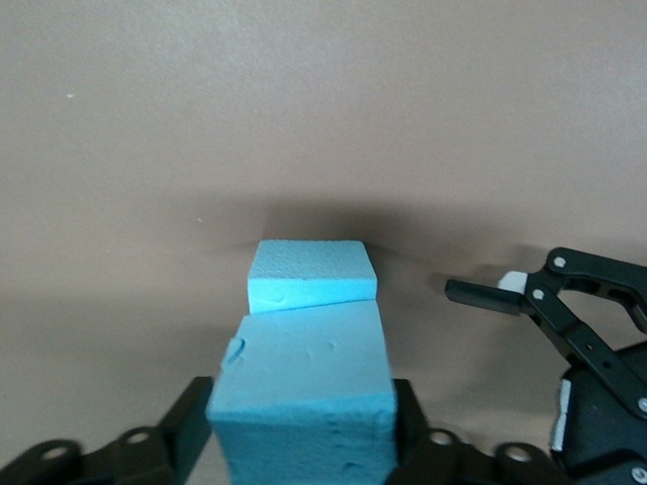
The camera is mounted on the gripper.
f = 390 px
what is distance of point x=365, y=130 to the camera 211 millimetres
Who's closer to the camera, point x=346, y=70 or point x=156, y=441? point x=156, y=441
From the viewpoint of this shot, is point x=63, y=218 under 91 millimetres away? no
